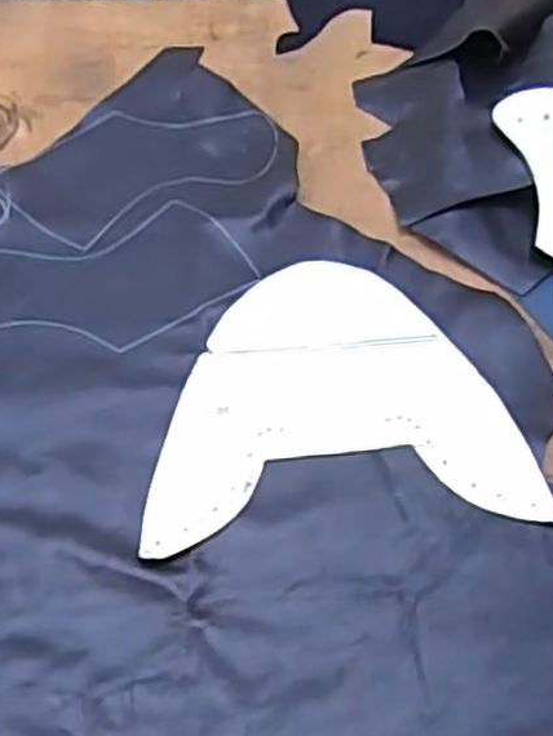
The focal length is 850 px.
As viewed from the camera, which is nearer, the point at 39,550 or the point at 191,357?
the point at 39,550

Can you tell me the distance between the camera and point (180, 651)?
1.433ft

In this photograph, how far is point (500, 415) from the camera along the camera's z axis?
0.506 m

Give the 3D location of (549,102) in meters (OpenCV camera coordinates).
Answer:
(0.189, -0.180, 0.610)

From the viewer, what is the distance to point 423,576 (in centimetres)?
46.0

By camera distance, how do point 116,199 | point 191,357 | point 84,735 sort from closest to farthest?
point 84,735 < point 191,357 < point 116,199

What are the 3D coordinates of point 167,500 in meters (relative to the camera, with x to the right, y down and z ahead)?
(-0.061, 0.076, 0.480)

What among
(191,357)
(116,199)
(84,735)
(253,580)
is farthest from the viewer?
(116,199)

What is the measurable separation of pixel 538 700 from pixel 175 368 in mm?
285

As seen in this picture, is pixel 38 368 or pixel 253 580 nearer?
pixel 253 580

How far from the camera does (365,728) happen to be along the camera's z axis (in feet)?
1.344

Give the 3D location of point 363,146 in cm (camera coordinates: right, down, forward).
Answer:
(6.4, -15.6, 63.9)

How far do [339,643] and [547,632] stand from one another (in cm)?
11.4

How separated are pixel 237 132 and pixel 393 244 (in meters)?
0.148

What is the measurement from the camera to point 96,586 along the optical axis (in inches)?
18.01

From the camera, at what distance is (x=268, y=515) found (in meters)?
0.481

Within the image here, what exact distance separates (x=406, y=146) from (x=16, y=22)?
0.324m

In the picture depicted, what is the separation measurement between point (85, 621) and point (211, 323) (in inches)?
7.95

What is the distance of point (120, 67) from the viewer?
0.689 m

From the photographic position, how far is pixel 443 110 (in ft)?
2.088

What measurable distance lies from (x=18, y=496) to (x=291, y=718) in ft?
0.654

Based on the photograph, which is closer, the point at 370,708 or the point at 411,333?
the point at 370,708

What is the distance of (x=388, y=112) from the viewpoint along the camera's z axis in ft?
2.143
